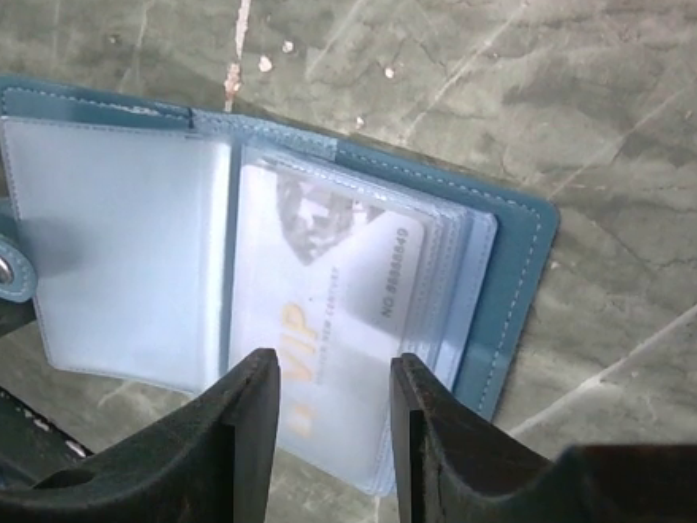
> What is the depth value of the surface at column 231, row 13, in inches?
6.6
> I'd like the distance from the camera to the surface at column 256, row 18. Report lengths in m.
0.164
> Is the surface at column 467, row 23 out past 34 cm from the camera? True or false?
false
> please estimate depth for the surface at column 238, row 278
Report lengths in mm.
182
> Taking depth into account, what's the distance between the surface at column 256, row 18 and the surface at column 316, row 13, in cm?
1.8
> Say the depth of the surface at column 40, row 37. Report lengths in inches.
7.9
